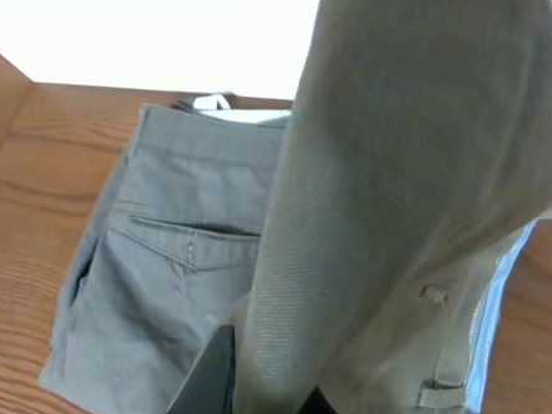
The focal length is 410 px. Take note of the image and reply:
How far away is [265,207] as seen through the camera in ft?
1.072

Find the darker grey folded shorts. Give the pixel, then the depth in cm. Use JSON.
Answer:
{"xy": [159, 289], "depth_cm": 32.1}

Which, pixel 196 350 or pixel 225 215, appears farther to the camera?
pixel 225 215

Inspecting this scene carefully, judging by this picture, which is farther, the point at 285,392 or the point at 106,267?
the point at 106,267

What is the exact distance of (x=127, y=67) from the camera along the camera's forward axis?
40.6 centimetres

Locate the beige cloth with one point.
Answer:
(410, 202)

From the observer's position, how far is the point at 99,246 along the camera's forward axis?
0.353m

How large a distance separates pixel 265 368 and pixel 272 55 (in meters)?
0.292

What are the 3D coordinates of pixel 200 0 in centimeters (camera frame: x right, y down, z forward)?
(-5.5, -14.8, 28.6)

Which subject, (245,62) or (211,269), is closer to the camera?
(211,269)

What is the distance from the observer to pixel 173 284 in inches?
12.58

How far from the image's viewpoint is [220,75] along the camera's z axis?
1.224ft

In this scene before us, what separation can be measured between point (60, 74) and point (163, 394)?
1.239ft

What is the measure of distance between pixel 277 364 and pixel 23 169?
48.2cm

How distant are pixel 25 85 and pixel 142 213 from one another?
29.3 cm

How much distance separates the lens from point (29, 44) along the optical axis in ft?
1.337

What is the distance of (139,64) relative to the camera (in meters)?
0.393

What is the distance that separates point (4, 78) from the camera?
1.494 ft

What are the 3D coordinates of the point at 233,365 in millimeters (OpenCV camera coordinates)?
(-8, 29, 75)
